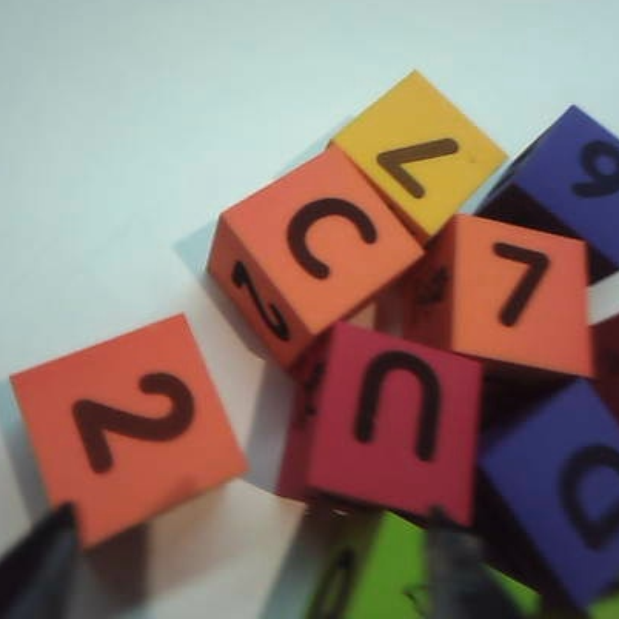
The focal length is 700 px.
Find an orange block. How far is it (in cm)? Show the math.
Position in the image: (125, 418)
Opposite edges: (92, 347), (160, 510)
Size in pixels = √((160 - 92)² + (510 - 347)²) = 177 px
Real size ≈ 4.9 cm
Distance from the camera = focal length · real size / size in pixels = 700 · 4.9 / 177 = 19.4 cm
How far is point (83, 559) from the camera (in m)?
0.22
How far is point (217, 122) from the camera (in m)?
0.29
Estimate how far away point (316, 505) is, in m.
0.24
